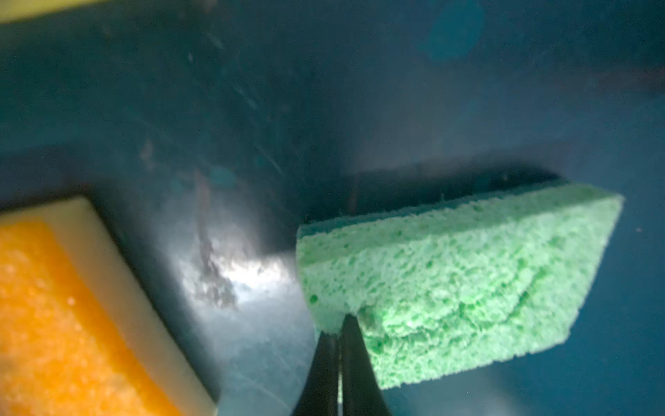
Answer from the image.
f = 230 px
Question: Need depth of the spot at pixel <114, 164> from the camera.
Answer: 7.3 centimeters

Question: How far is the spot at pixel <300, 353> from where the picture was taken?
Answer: 11.7 centimeters

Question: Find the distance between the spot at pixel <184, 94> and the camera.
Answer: 6.9 centimeters

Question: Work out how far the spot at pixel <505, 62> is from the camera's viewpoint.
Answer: 8.0 centimeters

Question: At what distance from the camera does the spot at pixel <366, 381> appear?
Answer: 6.2 centimeters

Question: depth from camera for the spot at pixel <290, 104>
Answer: 7.5 centimeters

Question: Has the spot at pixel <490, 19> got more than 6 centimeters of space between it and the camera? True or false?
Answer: true

